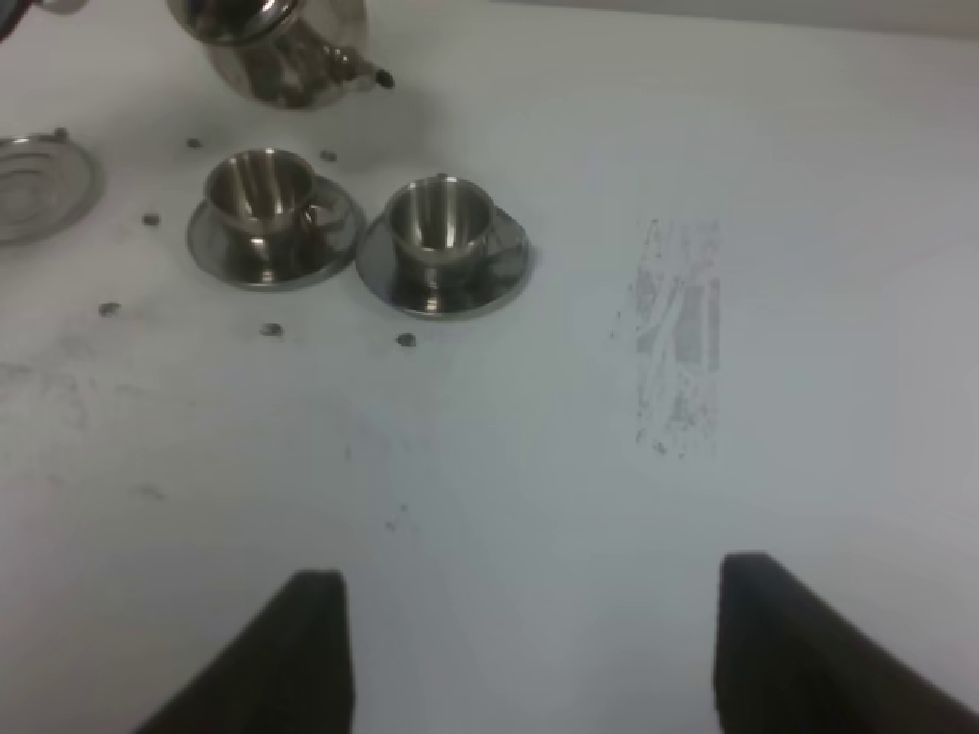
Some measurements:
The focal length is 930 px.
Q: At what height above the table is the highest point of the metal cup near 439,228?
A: Roughly 39 mm.
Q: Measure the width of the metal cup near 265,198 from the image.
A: Roughly 47 mm.
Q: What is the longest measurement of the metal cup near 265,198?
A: Roughly 75 mm.
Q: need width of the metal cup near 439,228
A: Roughly 55 mm.
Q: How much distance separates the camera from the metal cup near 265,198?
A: Roughly 504 mm.
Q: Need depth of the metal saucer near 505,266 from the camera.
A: Roughly 494 mm.
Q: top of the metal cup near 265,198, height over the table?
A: Roughly 39 mm.
